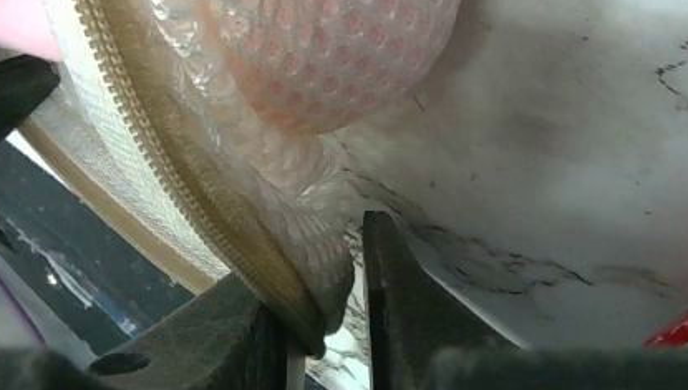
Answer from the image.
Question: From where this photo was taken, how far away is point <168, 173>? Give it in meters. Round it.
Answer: Maybe 0.08 m.

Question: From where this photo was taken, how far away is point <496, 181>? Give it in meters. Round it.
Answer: Maybe 0.12 m.

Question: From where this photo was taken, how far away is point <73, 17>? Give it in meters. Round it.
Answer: Maybe 0.08 m.

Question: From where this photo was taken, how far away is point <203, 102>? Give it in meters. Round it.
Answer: Maybe 0.08 m.

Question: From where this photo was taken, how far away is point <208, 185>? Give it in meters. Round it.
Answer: Maybe 0.09 m.

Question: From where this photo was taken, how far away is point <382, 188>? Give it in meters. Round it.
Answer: Maybe 0.15 m.

